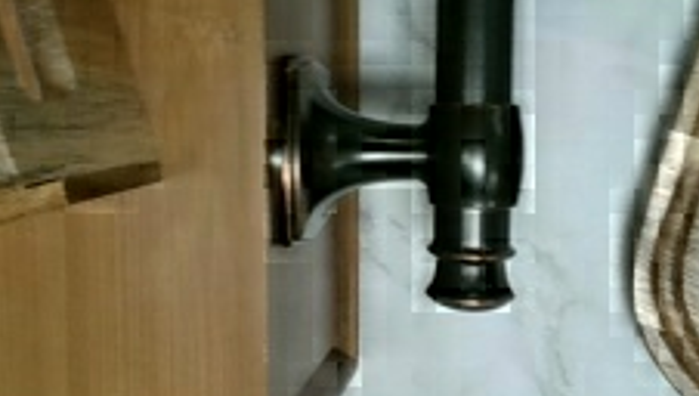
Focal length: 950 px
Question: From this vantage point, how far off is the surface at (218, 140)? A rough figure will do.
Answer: 0.22 m

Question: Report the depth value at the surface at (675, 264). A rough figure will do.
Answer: 0.31 m

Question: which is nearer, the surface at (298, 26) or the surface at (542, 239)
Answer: The surface at (298, 26)

